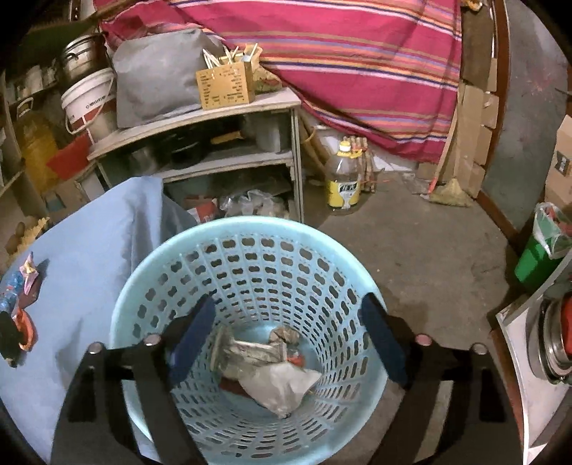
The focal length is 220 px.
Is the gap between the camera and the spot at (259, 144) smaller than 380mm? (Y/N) N
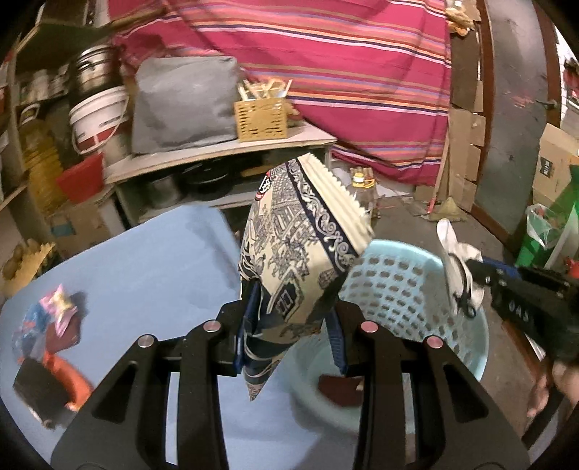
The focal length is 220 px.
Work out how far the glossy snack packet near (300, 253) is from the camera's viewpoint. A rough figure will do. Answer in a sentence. The range from the camera to the glossy snack packet near (300, 253) is 80mm.
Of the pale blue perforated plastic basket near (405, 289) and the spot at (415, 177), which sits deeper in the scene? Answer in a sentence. Of the pale blue perforated plastic basket near (405, 289) and the spot at (415, 177), the camera is farther from the spot at (415, 177).
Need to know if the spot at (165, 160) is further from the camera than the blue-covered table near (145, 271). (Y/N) Y
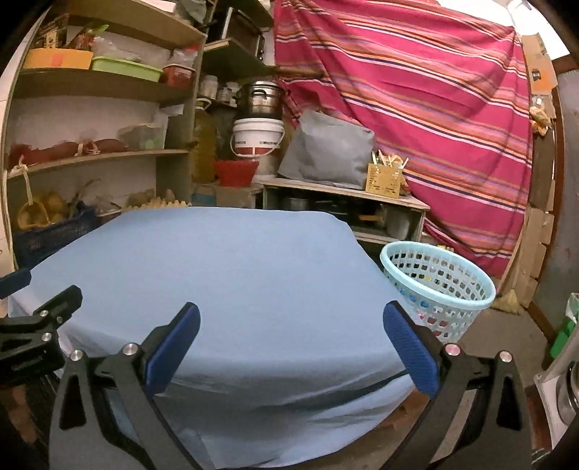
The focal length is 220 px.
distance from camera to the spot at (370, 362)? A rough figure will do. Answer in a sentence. In this image, the depth of the spot at (370, 362) is roughly 196mm.
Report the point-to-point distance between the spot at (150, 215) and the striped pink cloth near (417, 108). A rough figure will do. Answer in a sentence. The actual distance between the spot at (150, 215) and the striped pink cloth near (417, 108) is close to 1404mm.
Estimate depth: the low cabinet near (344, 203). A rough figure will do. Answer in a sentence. The distance between the lens and the low cabinet near (344, 203) is 1075mm.
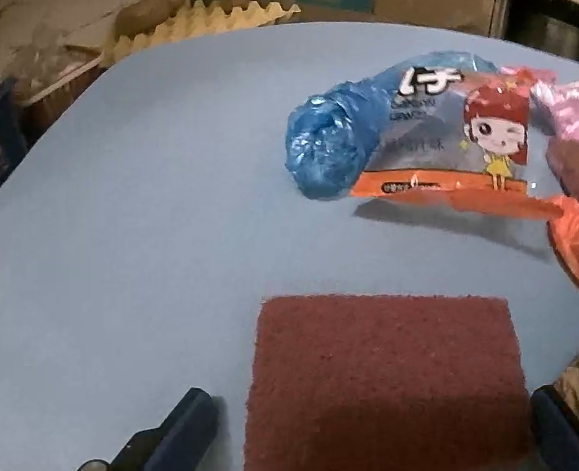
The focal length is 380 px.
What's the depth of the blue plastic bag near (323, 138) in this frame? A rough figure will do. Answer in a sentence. The estimated depth of the blue plastic bag near (323, 138) from the camera is 164mm.
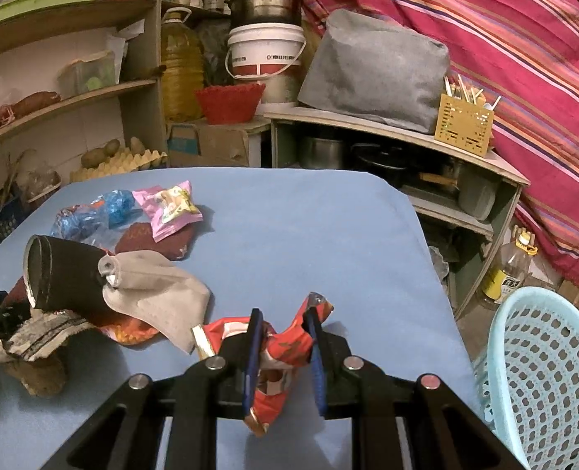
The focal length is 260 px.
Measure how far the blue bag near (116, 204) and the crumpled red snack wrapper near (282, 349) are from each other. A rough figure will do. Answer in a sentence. The Euclidean distance from the blue bag near (116, 204) to the crumpled red snack wrapper near (282, 349) measures 303mm.
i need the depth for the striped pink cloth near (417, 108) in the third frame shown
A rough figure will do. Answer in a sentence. The camera is separated from the striped pink cloth near (417, 108) in the third frame shown by 976mm.
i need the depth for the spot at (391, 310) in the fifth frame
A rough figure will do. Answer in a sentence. From the lens, the spot at (391, 310) in the fifth frame is about 192mm away.
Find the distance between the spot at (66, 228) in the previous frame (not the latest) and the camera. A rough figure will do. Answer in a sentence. The spot at (66, 228) in the previous frame (not the latest) appears at a camera distance of 186mm.
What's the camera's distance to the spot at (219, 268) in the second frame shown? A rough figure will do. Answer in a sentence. Measured from the camera, the spot at (219, 268) in the second frame shown is 299mm away.
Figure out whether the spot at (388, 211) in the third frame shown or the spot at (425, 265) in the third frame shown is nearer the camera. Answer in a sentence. For the spot at (425, 265) in the third frame shown versus the spot at (388, 211) in the third frame shown, closer to the camera is the spot at (425, 265) in the third frame shown.
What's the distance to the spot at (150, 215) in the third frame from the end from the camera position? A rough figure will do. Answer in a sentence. Seen from the camera, the spot at (150, 215) in the third frame from the end lies at a depth of 607mm.
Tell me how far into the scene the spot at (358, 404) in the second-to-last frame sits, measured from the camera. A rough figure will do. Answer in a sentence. Along the camera's viewing axis, the spot at (358, 404) in the second-to-last frame is 102mm out.
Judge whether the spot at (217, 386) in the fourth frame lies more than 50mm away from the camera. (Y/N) Y
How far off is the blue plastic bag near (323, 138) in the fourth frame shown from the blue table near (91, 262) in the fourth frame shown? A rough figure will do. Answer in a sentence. Going straight from the blue table near (91, 262) in the fourth frame shown to the blue plastic bag near (323, 138) in the fourth frame shown covers 121mm.
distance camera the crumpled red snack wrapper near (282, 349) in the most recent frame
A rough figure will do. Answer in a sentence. In camera coordinates, the crumpled red snack wrapper near (282, 349) in the most recent frame has a depth of 93mm.
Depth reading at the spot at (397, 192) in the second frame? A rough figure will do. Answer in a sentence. The spot at (397, 192) in the second frame lies at roughly 1404mm from the camera.
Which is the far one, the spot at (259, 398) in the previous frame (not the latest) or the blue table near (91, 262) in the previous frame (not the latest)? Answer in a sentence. Of the spot at (259, 398) in the previous frame (not the latest) and the blue table near (91, 262) in the previous frame (not the latest), the one sitting further away is the blue table near (91, 262) in the previous frame (not the latest).
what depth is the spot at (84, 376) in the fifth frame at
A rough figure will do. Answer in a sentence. The scene depth at the spot at (84, 376) in the fifth frame is 121mm.
